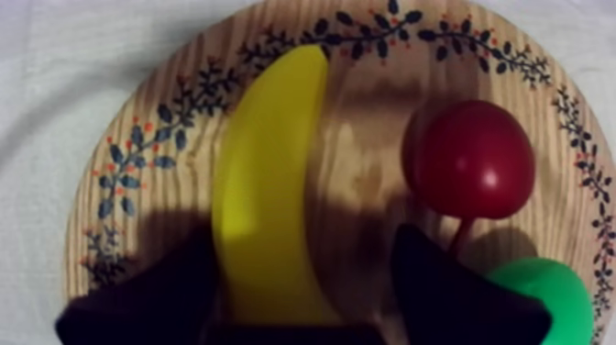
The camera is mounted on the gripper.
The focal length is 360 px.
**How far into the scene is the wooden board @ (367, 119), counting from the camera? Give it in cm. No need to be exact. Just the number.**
14

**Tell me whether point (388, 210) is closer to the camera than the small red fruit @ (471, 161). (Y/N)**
N

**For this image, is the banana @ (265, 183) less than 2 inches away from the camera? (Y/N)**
N

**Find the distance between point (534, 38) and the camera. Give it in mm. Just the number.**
152

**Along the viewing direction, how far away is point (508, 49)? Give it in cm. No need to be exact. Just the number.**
14

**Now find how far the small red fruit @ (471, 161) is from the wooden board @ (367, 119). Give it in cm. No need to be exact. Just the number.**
5

